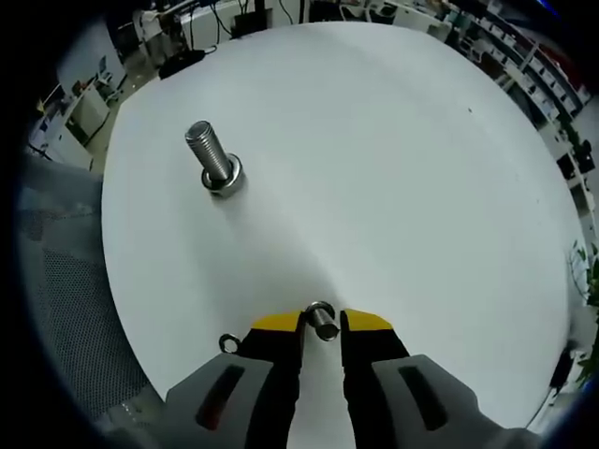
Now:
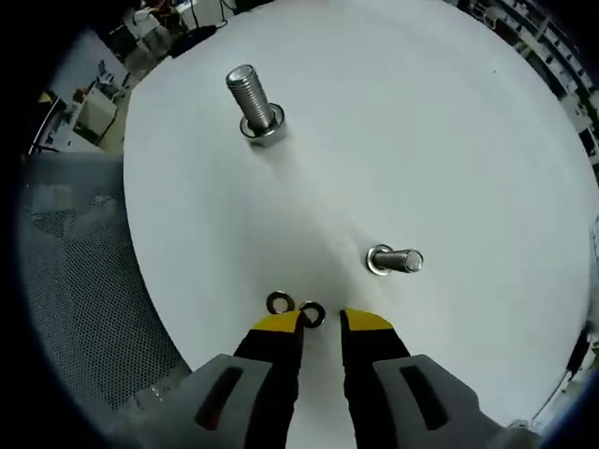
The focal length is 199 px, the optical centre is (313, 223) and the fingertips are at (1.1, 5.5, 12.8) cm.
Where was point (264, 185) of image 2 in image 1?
[221, 235]
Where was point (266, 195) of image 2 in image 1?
[222, 245]
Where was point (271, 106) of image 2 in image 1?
[230, 157]
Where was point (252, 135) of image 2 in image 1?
[211, 186]
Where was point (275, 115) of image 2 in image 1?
[233, 168]
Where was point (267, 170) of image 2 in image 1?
[226, 220]
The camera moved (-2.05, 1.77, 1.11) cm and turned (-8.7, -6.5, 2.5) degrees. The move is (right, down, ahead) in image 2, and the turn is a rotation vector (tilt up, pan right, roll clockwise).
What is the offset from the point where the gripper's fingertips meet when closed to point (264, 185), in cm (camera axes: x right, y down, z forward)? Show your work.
Match in image 1: (221, 235)
Lens distortion: too large to triangulate
Depth by eye ≈ 14.2 cm
Right of the camera = (x - centre x) · depth / focal length = (264 - 313) · 14.2 / 199 = -3.5 cm
Down from the camera = (y - centre y) · depth / focal length = (185 - 223) · 14.2 / 199 = -2.7 cm
From the fingertips = (right, down, depth) - fingertips = (-3.5, -2.7, 14.2) - (1.1, 5.5, 12.8) = (-4.6, -8.2, 1.4) cm
Between the fingers? no
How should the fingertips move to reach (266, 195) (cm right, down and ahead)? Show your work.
Match in image 1: (222, 245)
Lens distortion: too large to triangulate
Depth by eye ≈ 14.1 cm
Right of the camera = (x - centre x) · depth / focal length = (266 - 313) · 14.1 / 199 = -3.3 cm
Down from the camera = (y - centre y) · depth / focal length = (195 - 223) · 14.1 / 199 = -2.0 cm
From the fingertips = (right, down, depth) - fingertips = (-3.3, -2.0, 14.1) - (1.1, 5.5, 12.8) = (-4.4, -7.5, 1.3) cm
Between the fingers? no
